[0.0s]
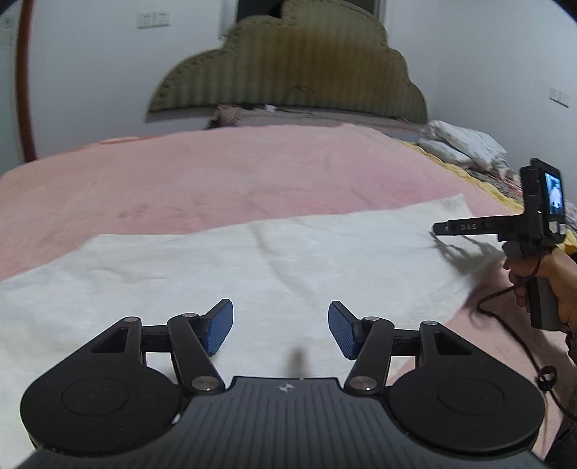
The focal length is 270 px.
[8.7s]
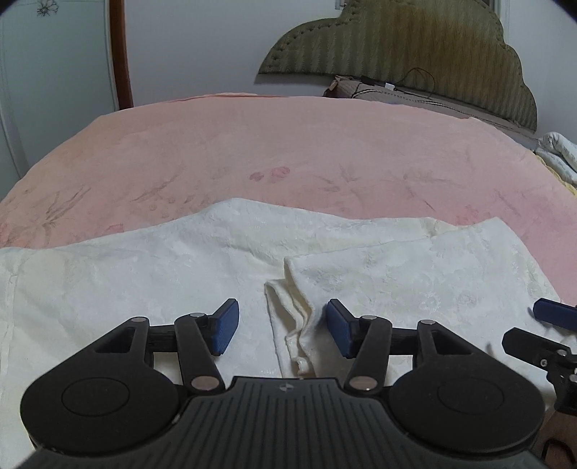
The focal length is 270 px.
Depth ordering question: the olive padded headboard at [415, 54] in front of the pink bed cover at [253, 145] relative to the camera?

no

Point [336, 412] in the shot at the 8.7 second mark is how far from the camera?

5.0 cm

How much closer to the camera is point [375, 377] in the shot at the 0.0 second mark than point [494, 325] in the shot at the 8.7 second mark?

6.9 cm

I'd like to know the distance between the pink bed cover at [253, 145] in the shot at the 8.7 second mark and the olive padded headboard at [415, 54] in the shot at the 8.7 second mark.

137.2 cm

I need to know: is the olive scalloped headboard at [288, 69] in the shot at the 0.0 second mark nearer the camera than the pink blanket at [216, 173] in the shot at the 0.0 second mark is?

no

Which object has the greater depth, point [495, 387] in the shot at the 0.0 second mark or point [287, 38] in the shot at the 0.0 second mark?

point [287, 38] in the shot at the 0.0 second mark

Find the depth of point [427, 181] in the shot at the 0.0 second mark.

53.0 cm

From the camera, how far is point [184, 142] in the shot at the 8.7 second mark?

35.5 cm

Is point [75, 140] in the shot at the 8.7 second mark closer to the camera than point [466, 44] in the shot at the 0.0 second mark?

yes

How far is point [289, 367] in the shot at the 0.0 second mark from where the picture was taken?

16.7 cm

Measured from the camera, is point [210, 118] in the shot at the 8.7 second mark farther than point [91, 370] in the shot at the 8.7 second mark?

yes

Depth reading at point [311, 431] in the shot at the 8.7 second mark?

4.4 cm

